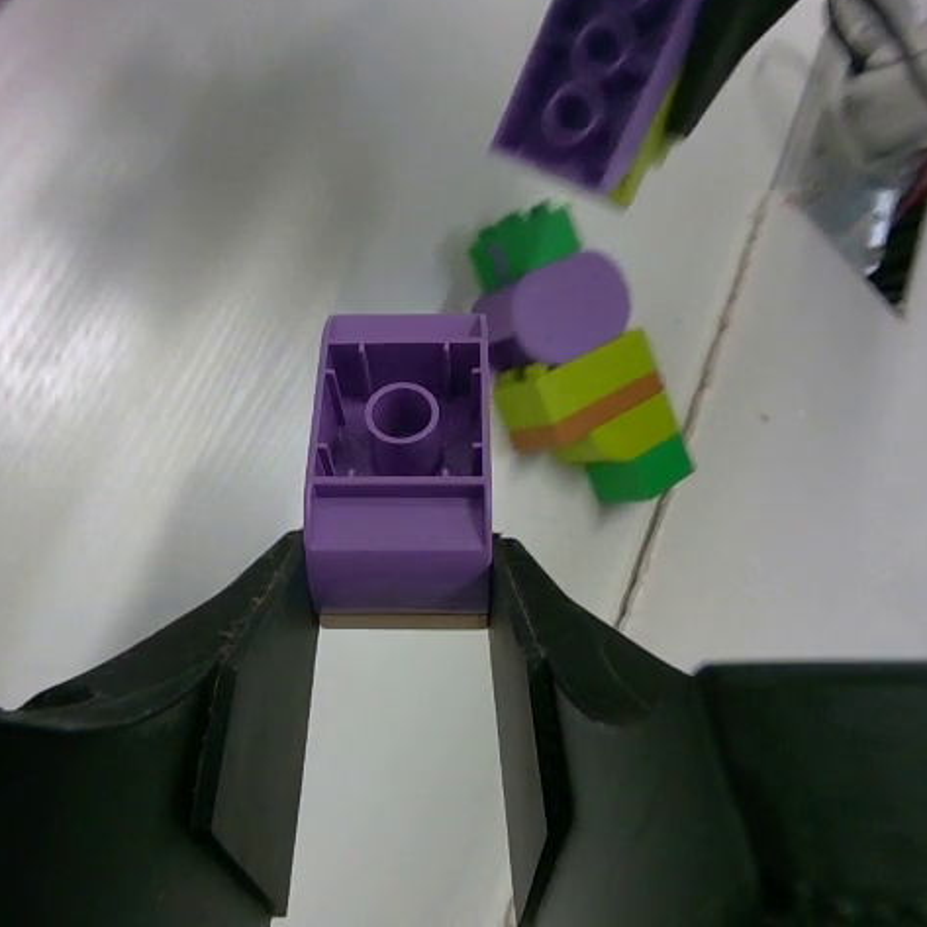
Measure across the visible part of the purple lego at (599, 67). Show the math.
Actual span: about 3.4 cm
Opposite edges: (537, 41), (665, 96)
Span in pixels = sqrt((665 - 537)^2 + (96 - 41)^2) = 139 px
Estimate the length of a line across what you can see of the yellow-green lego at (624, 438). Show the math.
Actual span: about 4.6 cm
Opposite edges: (578, 464), (672, 412)
Span in pixels = sqrt((672 - 578)^2 + (464 - 412)^2) = 107 px
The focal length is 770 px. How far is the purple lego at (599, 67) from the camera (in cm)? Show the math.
Depth = focal length * actual span / span in pixels = 770 * 3.4 / 139 = 18.8 cm
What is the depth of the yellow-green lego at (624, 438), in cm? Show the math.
Depth = focal length * actual span / span in pixels = 770 * 4.6 / 107 = 33.1 cm
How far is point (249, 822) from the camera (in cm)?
9.0
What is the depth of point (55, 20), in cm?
24.6
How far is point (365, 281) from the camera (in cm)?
29.4
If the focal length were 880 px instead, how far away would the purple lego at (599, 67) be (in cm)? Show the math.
Depth = focal length * actual span / span in pixels = 880 * 3.4 / 139 = 21.5 cm
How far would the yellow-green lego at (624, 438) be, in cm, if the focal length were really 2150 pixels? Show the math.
Depth = focal length * actual span / span in pixels = 2150 * 4.6 / 107 = 92.4 cm
